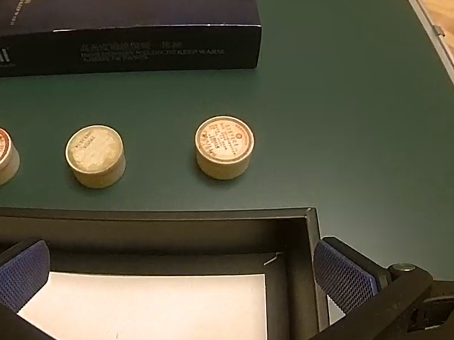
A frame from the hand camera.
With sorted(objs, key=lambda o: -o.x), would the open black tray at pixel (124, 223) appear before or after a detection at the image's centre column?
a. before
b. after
b.
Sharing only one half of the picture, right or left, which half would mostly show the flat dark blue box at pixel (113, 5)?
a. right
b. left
b.
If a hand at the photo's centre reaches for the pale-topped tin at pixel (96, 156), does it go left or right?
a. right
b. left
b.
